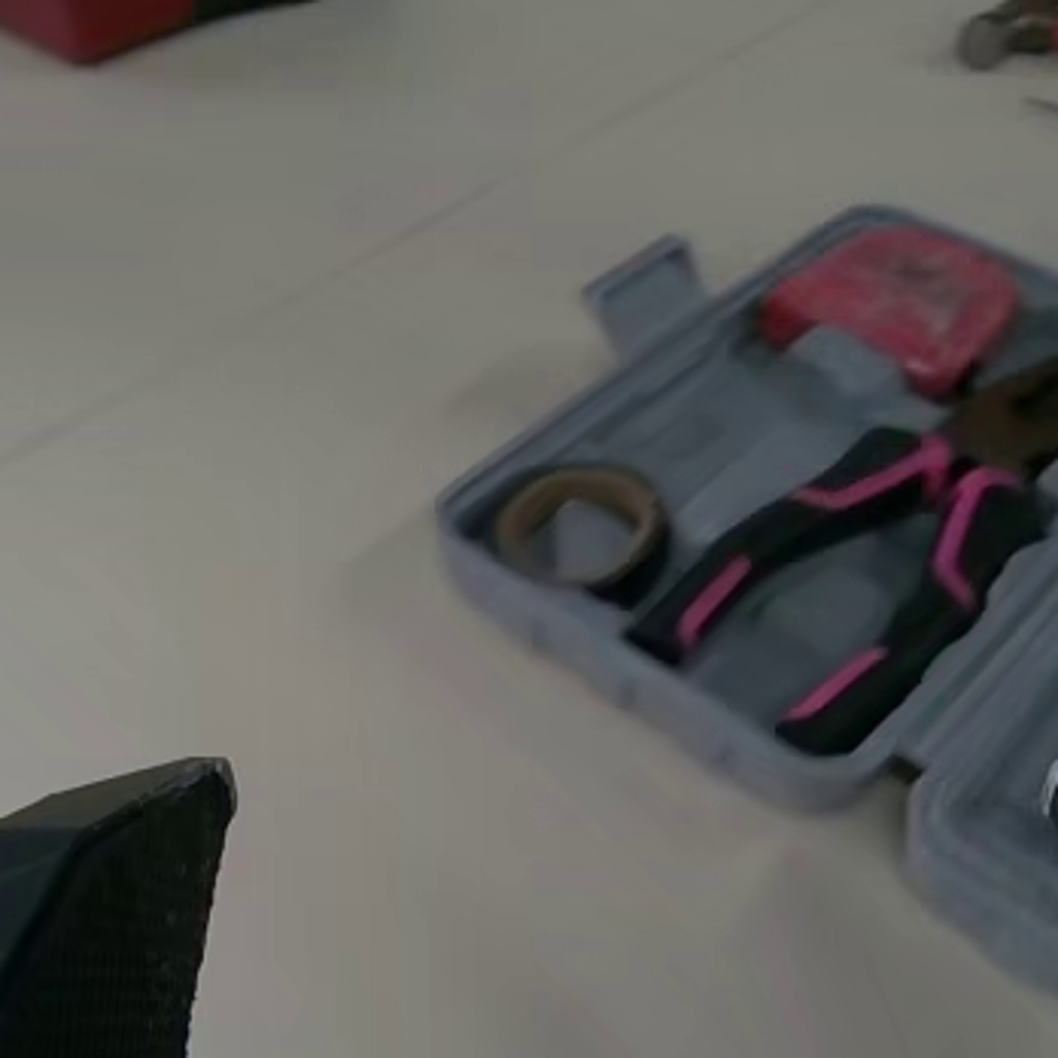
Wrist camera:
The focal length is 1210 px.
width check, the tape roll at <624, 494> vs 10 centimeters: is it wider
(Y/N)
N
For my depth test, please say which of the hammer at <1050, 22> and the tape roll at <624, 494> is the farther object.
The hammer
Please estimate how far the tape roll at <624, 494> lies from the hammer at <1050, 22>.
Approx. 340 millimeters
